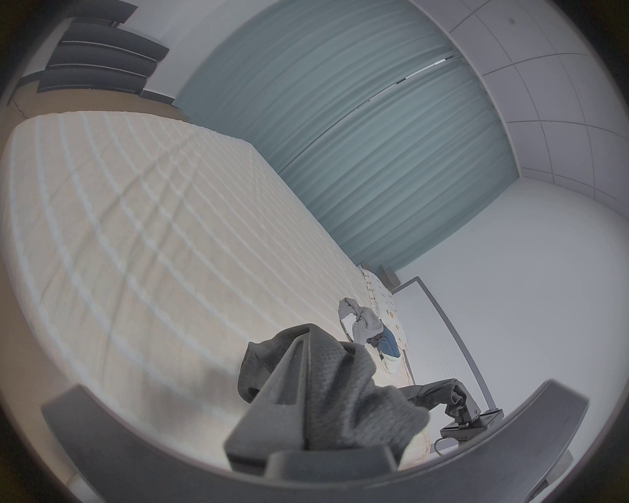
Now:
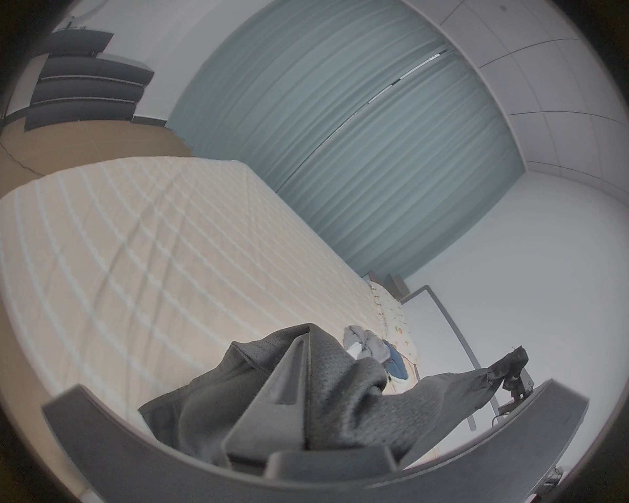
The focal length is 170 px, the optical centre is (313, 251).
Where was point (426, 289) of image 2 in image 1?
[416, 280]
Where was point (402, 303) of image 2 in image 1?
[392, 293]
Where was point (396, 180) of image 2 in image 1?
[394, 173]
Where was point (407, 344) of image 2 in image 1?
[397, 329]
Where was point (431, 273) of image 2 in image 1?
[423, 266]
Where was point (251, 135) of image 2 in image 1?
[257, 119]
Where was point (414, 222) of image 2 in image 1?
[409, 216]
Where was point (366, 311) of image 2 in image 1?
[359, 292]
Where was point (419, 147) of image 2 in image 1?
[418, 144]
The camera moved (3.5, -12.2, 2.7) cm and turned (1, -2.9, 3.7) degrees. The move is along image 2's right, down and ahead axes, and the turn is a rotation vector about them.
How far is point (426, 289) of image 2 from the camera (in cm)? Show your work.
Match in image 1: (416, 280)
Lens distortion: too large to triangulate
Depth ≈ 149.7 cm
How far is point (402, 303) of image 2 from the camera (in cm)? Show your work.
Match in image 1: (392, 293)
Lens distortion: too large to triangulate
Depth ≈ 160.8 cm
